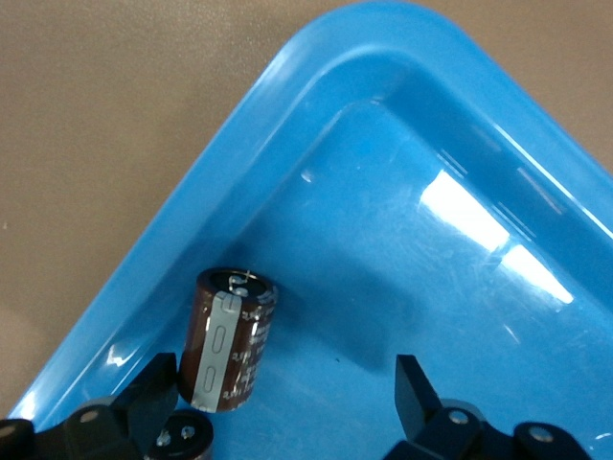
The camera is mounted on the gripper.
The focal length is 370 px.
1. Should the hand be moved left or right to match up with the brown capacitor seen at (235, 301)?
Left.
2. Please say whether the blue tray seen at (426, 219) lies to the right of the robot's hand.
Yes.
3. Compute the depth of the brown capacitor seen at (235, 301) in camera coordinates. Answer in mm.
123 millimetres.
